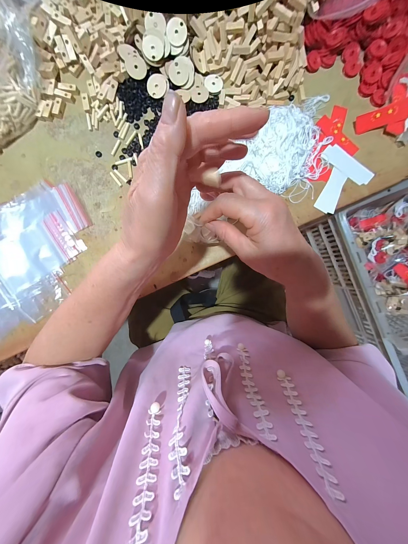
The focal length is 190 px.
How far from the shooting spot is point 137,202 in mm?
132

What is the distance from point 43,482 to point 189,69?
552 millimetres

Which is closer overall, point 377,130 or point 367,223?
point 377,130

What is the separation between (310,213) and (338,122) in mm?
178

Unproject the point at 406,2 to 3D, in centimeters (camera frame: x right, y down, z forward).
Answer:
(32.9, -43.6, 30.5)

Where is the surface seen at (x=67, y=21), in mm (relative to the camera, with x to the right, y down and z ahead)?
(-221, -404, 304)

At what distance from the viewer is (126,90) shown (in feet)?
1.086

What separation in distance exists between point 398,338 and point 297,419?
0.442 metres

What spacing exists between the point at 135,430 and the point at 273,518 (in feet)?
0.426

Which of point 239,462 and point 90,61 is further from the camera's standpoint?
point 90,61

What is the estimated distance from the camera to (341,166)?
343mm

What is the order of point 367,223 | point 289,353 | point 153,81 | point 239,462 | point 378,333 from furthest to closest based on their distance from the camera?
point 367,223 > point 378,333 > point 153,81 > point 289,353 > point 239,462

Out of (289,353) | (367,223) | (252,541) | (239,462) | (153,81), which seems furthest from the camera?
(367,223)

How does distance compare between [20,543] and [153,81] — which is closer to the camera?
[20,543]

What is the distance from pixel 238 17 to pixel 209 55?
0.197 feet

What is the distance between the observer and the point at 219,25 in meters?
0.307

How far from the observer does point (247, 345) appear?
0.296 meters

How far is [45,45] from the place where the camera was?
0.326 m

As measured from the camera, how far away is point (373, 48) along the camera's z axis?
1.096 feet

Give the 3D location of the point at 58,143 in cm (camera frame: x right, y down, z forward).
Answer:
(-26.0, -22.9, 33.7)

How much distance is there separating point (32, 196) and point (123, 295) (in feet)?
0.958

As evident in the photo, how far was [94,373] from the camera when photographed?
0.257 metres

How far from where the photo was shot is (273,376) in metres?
0.247
